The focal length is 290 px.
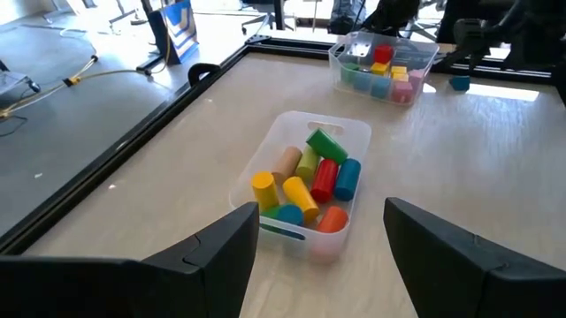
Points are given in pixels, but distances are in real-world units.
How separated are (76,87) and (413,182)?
3.140 metres

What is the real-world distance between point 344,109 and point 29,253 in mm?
553

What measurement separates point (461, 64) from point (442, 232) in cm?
71.1

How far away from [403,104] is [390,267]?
0.353 meters

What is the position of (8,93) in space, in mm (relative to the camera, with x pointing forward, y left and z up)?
(2559, 2499, 618)

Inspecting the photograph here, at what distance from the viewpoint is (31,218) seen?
0.406m

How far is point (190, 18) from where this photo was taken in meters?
2.921

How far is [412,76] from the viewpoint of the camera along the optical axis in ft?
1.791

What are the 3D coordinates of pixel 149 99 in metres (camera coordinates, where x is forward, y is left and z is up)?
(2.399, 1.150, 0.525)

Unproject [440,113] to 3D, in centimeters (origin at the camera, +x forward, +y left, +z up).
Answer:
(54.4, -29.6, 9.2)

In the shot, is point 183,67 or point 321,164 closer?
point 321,164

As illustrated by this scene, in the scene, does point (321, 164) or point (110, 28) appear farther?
point (110, 28)

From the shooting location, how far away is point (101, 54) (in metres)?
3.124

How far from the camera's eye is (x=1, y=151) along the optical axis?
2.029m

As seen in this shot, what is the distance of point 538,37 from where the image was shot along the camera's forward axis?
39.7 centimetres

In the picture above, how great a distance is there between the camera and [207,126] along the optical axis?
0.569 meters

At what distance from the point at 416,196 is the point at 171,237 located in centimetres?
34.7

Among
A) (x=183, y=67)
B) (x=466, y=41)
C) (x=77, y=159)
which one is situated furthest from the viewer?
(x=183, y=67)

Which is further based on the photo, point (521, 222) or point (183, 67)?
point (183, 67)

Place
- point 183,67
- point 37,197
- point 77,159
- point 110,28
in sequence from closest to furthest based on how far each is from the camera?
point 37,197 < point 77,159 < point 183,67 < point 110,28

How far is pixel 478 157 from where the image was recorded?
45.3 centimetres

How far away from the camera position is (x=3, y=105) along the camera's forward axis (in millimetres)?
2451

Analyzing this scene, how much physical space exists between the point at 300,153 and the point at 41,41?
454.6 centimetres
